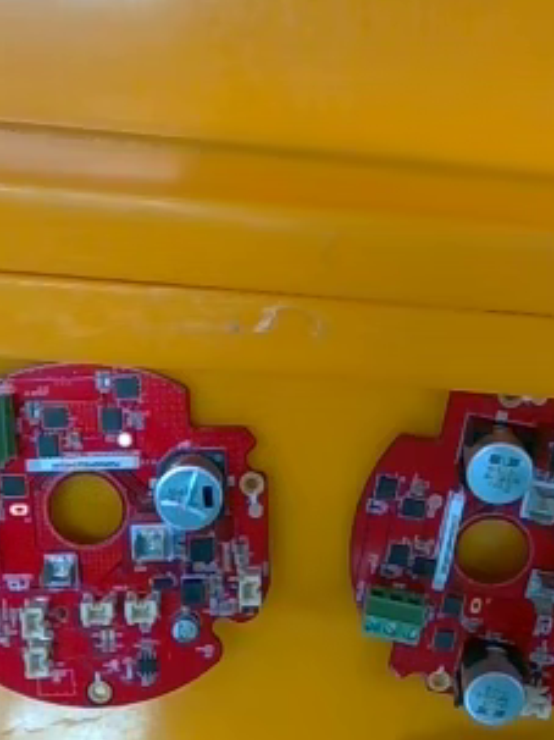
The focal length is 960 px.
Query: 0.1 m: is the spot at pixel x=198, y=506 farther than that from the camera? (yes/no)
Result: Yes.
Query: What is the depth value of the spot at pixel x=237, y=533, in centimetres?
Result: 24.3
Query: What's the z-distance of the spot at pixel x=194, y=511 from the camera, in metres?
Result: 0.226
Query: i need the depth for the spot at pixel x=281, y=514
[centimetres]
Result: 25.2
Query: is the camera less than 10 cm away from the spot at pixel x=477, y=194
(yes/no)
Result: No.
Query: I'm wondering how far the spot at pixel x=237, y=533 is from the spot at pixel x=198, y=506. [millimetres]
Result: 21
